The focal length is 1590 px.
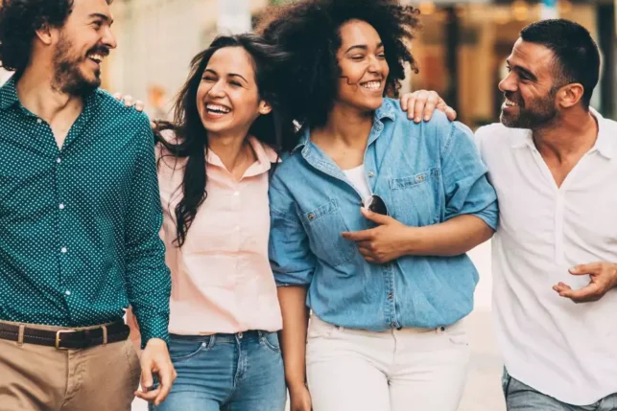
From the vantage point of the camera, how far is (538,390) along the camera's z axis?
15.1ft

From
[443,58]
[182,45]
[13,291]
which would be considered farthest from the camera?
[182,45]

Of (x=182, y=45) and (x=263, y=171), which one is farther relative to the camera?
(x=182, y=45)

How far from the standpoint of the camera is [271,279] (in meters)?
4.68

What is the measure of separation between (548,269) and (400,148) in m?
0.56

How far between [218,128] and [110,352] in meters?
0.76

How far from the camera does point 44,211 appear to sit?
4.18 meters

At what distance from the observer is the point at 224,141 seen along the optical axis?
4715 mm

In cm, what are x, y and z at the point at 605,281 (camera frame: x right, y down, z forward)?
(84, 21, 448)

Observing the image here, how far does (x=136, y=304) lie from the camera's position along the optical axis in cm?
434

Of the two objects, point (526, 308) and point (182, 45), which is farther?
point (182, 45)

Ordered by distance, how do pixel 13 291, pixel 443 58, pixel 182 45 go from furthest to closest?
1. pixel 182 45
2. pixel 443 58
3. pixel 13 291

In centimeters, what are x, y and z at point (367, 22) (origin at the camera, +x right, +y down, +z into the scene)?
(18, -55, 477)

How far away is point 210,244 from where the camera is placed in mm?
4619

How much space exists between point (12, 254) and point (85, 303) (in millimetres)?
228

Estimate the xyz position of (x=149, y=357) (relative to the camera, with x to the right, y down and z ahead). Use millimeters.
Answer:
(-427, 409, 4284)

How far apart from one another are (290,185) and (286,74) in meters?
0.34

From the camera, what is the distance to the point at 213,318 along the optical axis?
458 cm

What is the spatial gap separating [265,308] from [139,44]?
165 feet

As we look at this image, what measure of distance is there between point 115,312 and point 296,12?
1.12m

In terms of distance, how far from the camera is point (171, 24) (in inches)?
1904

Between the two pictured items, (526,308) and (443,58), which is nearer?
(526,308)

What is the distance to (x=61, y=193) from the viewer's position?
4199mm
